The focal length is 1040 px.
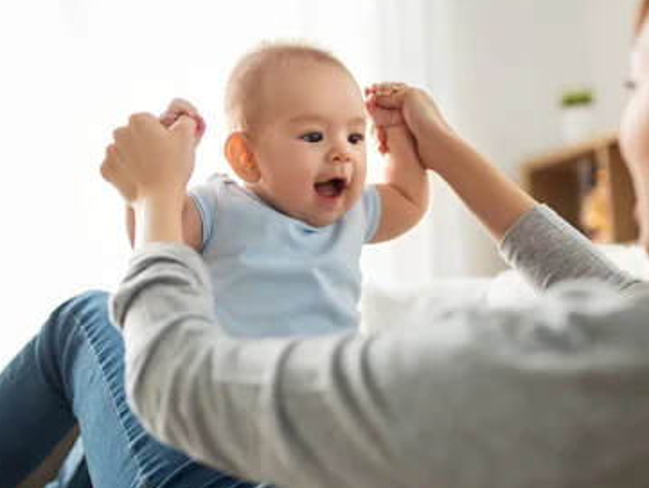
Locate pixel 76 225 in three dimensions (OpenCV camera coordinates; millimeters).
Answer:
(-658, -48, 2784)

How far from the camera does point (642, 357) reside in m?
0.60

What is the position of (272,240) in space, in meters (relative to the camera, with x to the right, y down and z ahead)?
(-0.07, 0.00, 1.31)

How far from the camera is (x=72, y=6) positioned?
2.87 m

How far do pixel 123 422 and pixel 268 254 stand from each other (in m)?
0.31

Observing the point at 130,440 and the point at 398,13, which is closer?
the point at 130,440

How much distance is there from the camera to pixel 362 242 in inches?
56.9

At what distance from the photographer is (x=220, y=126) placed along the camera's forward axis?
3.01 meters

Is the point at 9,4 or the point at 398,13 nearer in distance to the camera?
the point at 9,4

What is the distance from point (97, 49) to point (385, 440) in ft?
7.98

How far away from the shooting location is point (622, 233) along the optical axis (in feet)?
10.3

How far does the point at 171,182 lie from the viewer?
94 centimetres

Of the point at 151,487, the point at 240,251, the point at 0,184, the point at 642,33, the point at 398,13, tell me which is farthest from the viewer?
the point at 398,13

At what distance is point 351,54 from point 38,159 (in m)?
1.02

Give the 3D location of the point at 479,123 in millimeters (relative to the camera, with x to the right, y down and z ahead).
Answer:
(540, -421, 3625)

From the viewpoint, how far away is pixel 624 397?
0.60m

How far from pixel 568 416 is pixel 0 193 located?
235 cm

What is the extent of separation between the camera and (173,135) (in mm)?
977

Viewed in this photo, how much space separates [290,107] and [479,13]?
8.22 feet

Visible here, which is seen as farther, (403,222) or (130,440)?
(403,222)

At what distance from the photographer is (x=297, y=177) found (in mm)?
1343

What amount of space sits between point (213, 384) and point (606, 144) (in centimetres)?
265

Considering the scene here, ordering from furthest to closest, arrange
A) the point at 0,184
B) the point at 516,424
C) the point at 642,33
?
the point at 0,184, the point at 642,33, the point at 516,424
